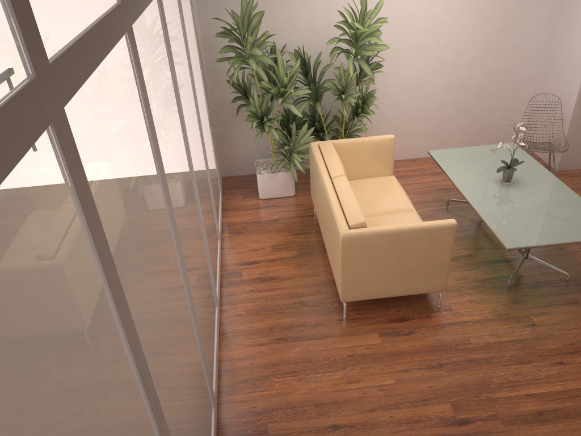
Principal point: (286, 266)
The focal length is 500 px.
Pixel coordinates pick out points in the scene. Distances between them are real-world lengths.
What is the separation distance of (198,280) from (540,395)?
7.82ft

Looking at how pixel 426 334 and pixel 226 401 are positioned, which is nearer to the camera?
pixel 226 401

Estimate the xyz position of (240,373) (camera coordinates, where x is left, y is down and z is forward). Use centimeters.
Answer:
(34, 78, 366)

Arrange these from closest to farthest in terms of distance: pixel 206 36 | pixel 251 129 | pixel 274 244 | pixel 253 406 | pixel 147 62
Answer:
pixel 147 62 < pixel 253 406 < pixel 274 244 < pixel 206 36 < pixel 251 129

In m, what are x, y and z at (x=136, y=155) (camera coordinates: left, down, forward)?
(0.57, -0.42, 1.88)

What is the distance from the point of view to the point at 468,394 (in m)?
3.38

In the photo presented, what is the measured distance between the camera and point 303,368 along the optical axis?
3.65m

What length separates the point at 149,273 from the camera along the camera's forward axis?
74.5 inches

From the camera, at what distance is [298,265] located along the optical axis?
470 centimetres

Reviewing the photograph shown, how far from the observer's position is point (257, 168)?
19.0 ft

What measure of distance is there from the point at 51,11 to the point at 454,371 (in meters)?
3.22

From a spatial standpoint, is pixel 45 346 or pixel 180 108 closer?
pixel 45 346

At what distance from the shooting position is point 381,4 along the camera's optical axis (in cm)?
471

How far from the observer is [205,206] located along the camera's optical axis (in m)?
4.04

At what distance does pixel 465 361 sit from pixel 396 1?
3916 mm

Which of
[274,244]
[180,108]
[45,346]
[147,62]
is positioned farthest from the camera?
[274,244]

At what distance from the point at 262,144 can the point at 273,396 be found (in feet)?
11.8

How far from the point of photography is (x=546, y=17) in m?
5.58

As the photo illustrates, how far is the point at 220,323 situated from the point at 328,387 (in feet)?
3.61

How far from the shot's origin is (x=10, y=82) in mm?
947

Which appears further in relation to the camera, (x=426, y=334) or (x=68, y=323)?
(x=426, y=334)

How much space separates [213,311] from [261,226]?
1699 millimetres

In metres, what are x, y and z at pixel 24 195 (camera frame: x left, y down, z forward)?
(0.50, -0.14, 0.96)
